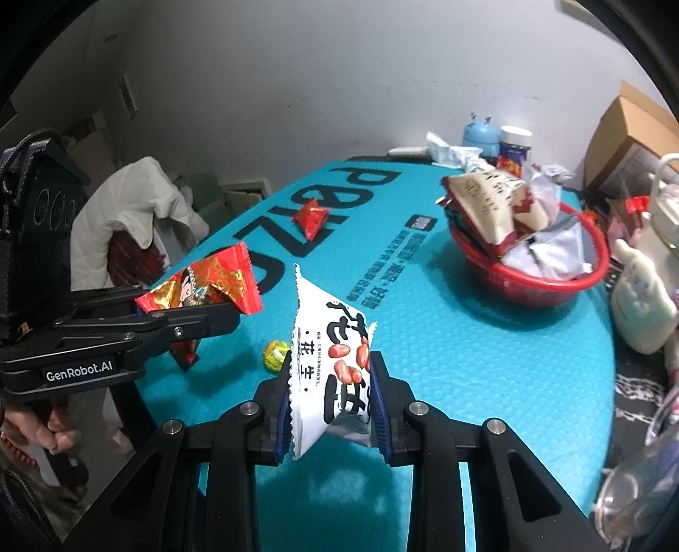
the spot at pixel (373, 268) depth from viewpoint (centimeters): 29
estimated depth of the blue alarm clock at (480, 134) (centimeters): 40
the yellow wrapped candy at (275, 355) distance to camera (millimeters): 204
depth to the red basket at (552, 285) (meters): 0.14
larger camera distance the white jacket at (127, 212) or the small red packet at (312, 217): white jacket
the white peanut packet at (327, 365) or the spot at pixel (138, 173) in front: white peanut packet at (327, 365)
